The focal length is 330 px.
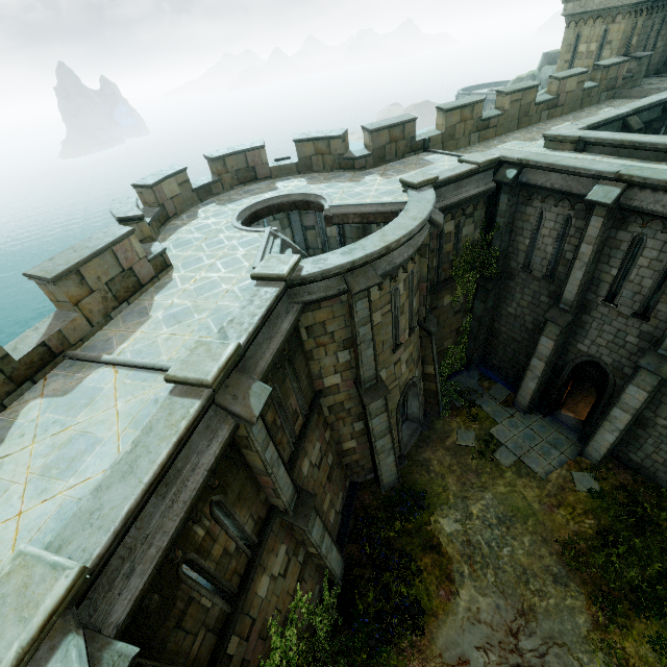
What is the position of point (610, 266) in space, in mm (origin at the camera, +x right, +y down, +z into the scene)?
(9211, -2238, 11102)

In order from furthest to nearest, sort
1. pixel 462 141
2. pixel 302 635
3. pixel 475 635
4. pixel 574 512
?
pixel 462 141, pixel 574 512, pixel 475 635, pixel 302 635

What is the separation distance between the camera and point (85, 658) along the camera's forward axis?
312 centimetres

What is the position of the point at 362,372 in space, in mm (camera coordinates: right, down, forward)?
(903, 1231, 10508)

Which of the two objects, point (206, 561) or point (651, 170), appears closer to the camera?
point (206, 561)

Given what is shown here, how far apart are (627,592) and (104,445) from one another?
14878 mm

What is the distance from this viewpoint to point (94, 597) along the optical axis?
3.83m

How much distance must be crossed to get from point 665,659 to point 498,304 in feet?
40.4

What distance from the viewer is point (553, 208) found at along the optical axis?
39.1ft

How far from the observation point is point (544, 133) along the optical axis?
543 inches

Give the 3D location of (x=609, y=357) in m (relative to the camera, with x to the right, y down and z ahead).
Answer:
(10.14, 0.90, 12.27)

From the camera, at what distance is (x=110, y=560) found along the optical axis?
157 inches

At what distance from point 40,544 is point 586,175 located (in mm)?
14977

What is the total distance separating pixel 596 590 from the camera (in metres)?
10.4

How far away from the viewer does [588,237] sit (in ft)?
35.7

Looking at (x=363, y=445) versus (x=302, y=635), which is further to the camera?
(x=363, y=445)

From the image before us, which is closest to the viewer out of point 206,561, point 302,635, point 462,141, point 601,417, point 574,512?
point 206,561

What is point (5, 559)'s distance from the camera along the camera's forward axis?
3.92 m

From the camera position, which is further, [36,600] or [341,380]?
[341,380]

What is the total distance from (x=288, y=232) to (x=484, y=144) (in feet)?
33.9

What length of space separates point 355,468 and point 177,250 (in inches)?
416

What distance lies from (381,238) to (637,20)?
2438 cm

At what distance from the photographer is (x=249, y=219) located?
1271cm
